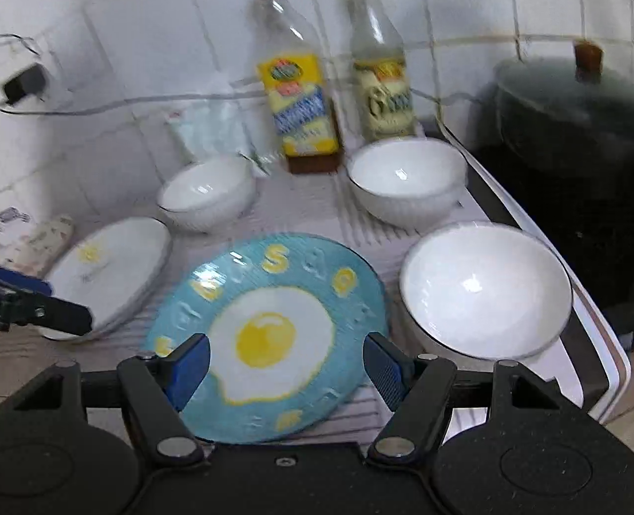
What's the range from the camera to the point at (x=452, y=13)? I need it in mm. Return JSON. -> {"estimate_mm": 427}
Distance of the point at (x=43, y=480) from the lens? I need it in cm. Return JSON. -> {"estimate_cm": 3.7}
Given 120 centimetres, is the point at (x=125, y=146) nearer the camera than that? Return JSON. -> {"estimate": true}
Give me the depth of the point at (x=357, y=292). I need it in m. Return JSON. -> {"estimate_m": 0.285}
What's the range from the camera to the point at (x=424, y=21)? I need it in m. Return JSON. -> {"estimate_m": 0.436}
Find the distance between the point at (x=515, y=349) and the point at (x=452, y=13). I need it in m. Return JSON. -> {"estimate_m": 0.466}
